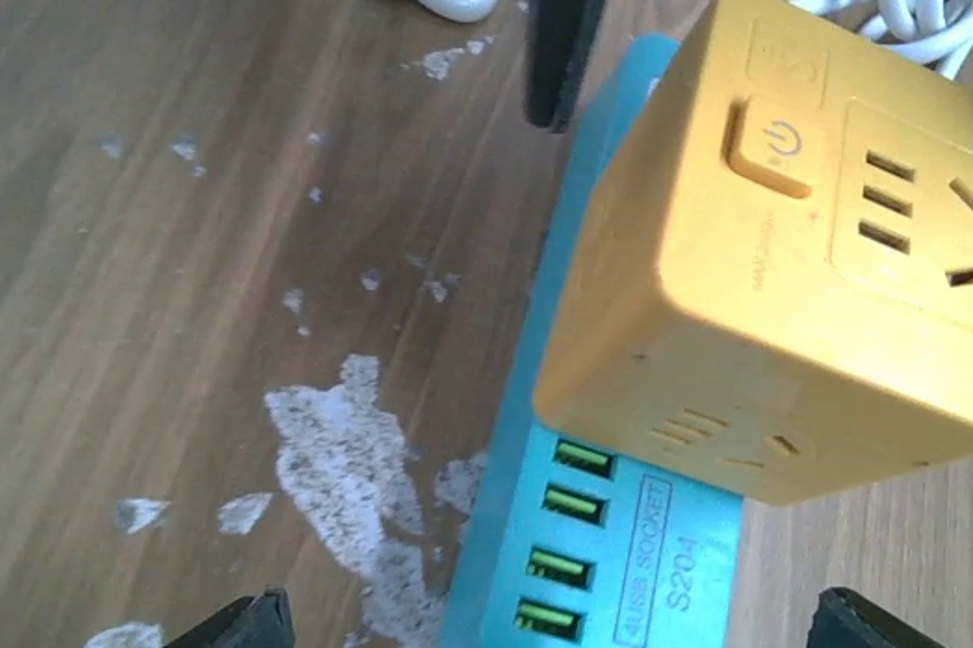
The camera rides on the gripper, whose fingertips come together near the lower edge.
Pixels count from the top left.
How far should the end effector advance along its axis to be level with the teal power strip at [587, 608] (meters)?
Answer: Estimated 0.031 meters.
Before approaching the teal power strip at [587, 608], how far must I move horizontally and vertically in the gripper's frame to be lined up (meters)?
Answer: Move the gripper 0.008 meters right and 0.024 meters down.
